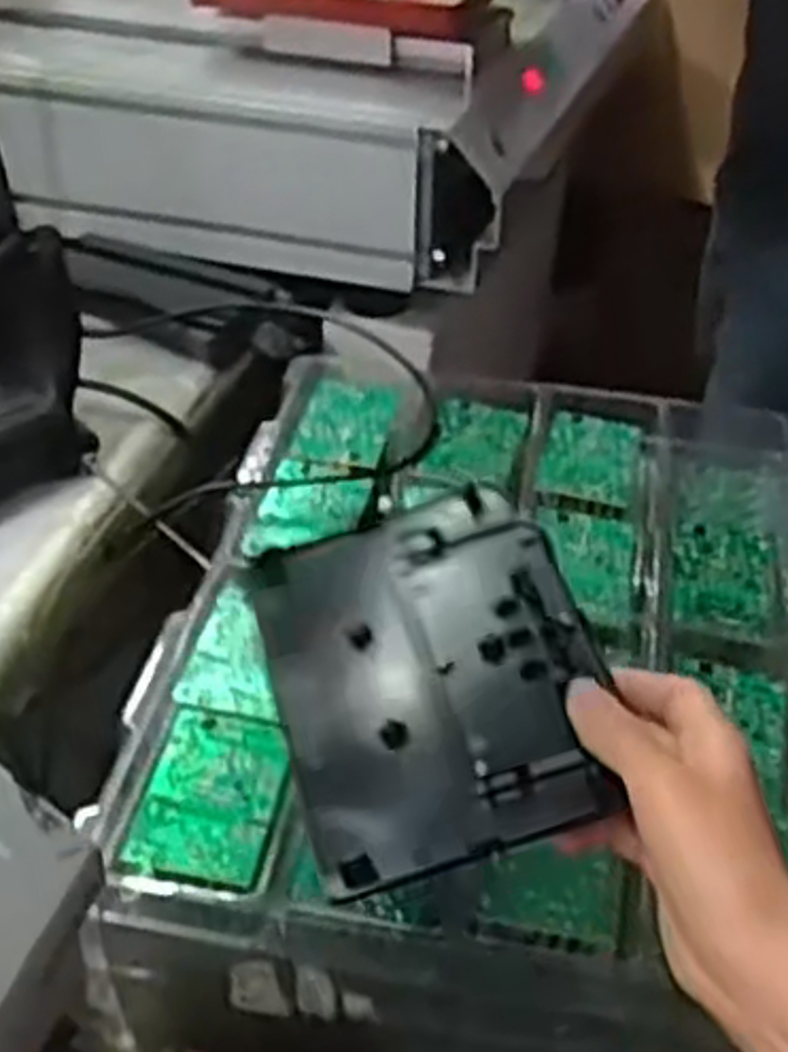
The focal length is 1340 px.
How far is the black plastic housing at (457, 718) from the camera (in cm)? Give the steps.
Edges: (388, 515), (499, 852)
Real size ~ 15.2 cm
Size in pixels = sqrt((499 - 388)**2 + (852 - 515)**2) = 355 px
Distance from the camera = focal length * real size / size in pixels = 1340 * 15.2 / 355 = 57.4 cm
